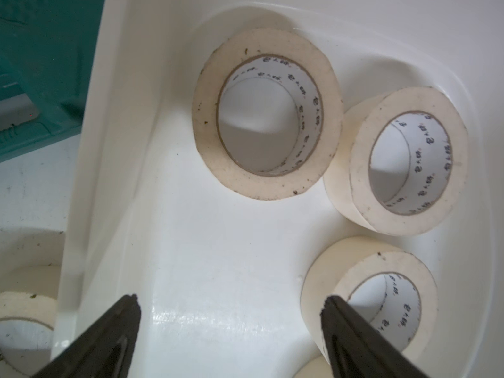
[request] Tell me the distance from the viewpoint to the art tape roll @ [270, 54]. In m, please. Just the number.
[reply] 0.153
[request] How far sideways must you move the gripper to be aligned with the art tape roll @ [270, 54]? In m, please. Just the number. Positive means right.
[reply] 0.027
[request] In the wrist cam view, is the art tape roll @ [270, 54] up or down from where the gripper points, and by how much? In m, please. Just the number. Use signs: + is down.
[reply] -0.097
